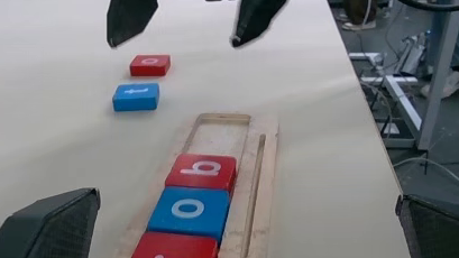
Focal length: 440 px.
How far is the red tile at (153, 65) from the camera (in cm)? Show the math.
True span ≈ 3.2 cm
Endpoints: (129, 65), (170, 65)
Span in the image = 170 - 129 = 41 px
Depth = focal length × true span / span in the image = 440 × 3.2 / 41 = 34.3 cm
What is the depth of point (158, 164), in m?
0.236
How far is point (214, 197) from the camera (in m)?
0.191
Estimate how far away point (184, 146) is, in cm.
24.2
